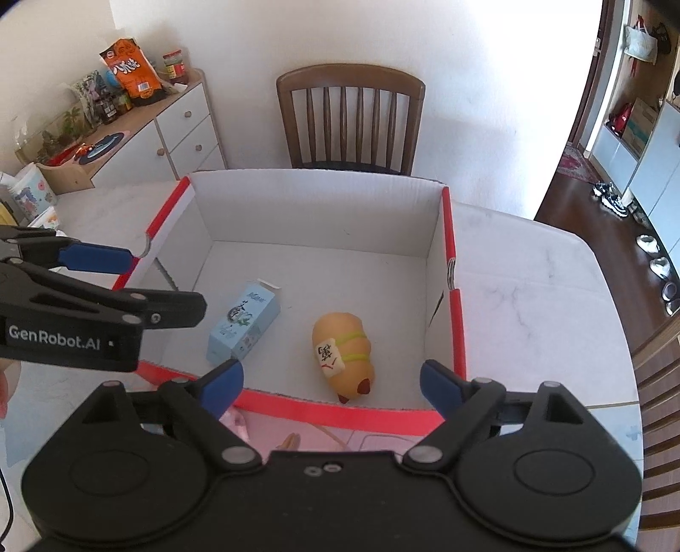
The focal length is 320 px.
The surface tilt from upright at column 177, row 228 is 3°.
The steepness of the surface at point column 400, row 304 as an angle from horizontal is 1°.
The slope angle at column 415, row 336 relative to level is 0°.
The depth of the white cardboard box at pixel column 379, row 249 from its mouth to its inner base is 11 cm.
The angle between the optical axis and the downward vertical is 37°.
